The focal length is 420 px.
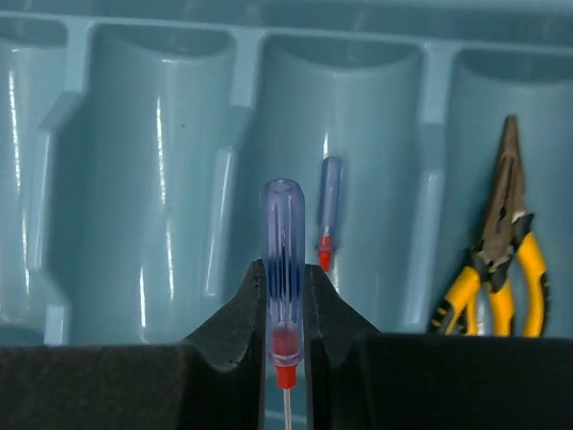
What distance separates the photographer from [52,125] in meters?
0.270

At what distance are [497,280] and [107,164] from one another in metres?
0.292

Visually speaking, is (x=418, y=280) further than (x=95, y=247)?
No

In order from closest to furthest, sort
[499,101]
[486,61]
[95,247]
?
1. [486,61]
2. [499,101]
3. [95,247]

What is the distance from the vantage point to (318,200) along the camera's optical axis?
306mm

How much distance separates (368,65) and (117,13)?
173 mm

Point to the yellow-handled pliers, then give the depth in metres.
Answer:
(498, 268), 0.281 metres

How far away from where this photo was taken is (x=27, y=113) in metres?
0.341

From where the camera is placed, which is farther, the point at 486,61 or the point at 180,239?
the point at 180,239

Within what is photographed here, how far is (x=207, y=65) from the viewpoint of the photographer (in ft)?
1.034

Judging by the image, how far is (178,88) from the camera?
324 mm

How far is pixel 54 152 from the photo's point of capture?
0.886 feet

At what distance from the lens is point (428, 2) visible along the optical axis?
22.5 cm

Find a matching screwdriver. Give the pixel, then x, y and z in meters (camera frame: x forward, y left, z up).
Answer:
(330,203), at (0.300, -0.031, 0.008)

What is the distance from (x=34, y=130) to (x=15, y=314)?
6.11 inches

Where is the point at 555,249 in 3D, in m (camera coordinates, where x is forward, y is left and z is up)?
(0.284, -0.185, -0.023)

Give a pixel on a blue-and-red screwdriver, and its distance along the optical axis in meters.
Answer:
(283, 257), 0.149 meters

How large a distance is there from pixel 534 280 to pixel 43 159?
333 mm

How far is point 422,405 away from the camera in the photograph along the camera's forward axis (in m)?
0.031

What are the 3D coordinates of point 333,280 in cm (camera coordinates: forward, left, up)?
(31.4, -3.5, -4.9)
